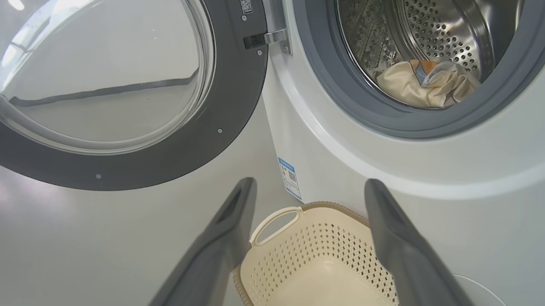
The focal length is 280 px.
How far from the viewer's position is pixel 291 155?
59.8 cm

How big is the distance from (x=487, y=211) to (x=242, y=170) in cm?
67.0

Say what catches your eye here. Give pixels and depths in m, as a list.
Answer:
- hinge [275,9]: 0.418 m
- perforated steel drum [437,13]: 0.496 m

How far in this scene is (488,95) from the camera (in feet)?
0.763

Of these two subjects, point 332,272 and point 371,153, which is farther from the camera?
point 332,272

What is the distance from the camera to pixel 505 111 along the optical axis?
0.231 meters

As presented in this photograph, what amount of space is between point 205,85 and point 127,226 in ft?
1.640

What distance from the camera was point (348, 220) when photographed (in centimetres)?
46.8

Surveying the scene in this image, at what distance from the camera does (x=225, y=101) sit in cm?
45.3

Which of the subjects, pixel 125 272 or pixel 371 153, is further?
pixel 125 272

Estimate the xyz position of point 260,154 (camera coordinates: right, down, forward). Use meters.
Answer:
(-0.046, 0.003, 0.929)

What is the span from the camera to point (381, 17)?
54.0 centimetres

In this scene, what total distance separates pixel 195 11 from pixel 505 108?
0.386m

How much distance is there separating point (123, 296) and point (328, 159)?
0.486 m

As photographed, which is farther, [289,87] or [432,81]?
[289,87]

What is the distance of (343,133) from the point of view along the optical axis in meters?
0.440

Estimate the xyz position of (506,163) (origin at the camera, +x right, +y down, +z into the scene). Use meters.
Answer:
(0.231, 0.011, 0.246)

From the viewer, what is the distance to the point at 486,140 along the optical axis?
0.843ft
